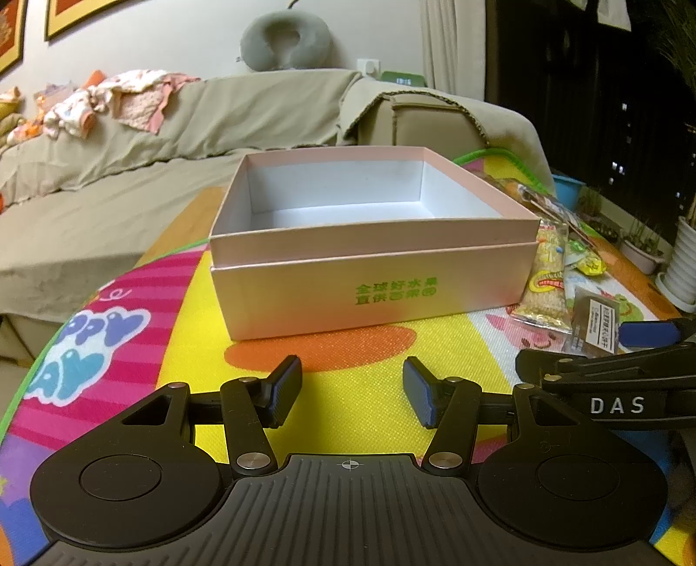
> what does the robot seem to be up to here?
it may be putting packaged snacks into the box, though it isn't holding anything yet.
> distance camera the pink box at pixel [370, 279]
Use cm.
17.4
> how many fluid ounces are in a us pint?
16 fluid ounces
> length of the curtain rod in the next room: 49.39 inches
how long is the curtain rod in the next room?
49.39 inches
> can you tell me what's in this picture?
a robot gripper is in front of an open cardboard box on a colorful mat, with snack packets beside it and a fabric-covered sofa behind.
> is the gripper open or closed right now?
it's open, with a clear gap between the two fingers.
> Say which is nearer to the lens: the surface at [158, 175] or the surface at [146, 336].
surface at [146, 336]
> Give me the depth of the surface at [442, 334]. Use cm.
19.4
